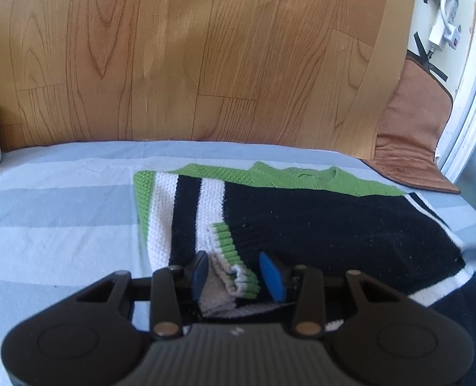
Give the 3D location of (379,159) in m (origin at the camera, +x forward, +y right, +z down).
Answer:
(0.435, 0.292, -0.071)

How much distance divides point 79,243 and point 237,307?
134mm

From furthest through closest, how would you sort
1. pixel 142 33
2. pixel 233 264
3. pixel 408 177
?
pixel 408 177, pixel 142 33, pixel 233 264

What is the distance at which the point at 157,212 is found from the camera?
18.1cm

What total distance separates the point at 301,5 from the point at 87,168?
0.347 meters

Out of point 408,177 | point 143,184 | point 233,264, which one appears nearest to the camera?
point 233,264

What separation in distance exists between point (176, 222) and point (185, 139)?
195 mm

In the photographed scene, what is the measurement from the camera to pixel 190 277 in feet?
0.330

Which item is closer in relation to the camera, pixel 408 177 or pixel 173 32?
pixel 173 32

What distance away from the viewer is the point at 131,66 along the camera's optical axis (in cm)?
24.6

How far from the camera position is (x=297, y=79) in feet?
1.073

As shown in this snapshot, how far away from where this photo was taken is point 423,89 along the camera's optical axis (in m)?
0.380

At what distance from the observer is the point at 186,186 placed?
0.206 metres

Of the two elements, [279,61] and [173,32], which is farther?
[279,61]

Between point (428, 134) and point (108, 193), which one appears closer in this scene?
point (108, 193)

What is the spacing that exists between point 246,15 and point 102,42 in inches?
7.08

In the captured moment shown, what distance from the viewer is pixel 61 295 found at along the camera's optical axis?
0.402 feet

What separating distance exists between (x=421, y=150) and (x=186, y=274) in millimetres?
655

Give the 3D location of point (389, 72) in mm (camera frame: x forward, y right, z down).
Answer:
(335, 275, -222)

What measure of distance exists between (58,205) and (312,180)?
0.278 meters

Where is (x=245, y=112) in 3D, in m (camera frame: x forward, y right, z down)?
(0.341, 0.011, -0.117)

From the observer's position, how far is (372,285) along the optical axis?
0.080m

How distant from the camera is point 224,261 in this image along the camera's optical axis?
15.0cm
